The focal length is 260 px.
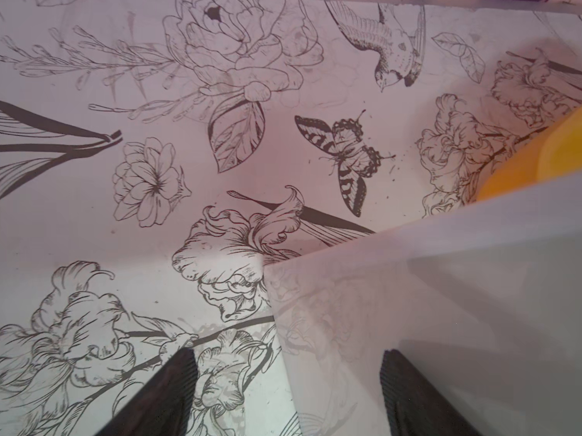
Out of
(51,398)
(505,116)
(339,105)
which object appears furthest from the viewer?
(505,116)

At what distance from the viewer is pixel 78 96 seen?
0.661 ft

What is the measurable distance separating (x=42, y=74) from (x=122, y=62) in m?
0.06

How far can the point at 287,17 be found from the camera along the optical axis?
9.77 inches

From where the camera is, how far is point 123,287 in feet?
0.60

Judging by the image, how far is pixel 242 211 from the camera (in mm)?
206

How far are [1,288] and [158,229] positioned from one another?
0.10m

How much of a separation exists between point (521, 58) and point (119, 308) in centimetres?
45.4

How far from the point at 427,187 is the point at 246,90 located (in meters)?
0.18

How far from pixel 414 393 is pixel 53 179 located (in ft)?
0.81

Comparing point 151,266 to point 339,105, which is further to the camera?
point 339,105

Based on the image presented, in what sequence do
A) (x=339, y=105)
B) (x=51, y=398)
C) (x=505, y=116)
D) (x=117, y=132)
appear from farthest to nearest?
(x=505, y=116), (x=339, y=105), (x=117, y=132), (x=51, y=398)

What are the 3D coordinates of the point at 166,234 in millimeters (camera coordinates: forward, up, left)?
(194, -11, 93)

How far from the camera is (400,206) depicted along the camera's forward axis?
0.23 meters

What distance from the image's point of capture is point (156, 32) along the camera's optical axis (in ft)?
0.73

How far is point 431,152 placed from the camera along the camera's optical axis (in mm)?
247

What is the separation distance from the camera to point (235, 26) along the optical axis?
0.777ft

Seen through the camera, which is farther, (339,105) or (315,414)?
(339,105)

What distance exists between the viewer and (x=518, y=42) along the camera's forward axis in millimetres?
295

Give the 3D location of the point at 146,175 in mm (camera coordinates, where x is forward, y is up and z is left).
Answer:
(199, 31, 111)

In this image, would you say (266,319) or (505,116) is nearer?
(266,319)

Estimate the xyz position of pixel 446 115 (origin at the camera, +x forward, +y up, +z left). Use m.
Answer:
(0.258, 0.096, -0.154)

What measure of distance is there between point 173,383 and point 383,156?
0.22 m
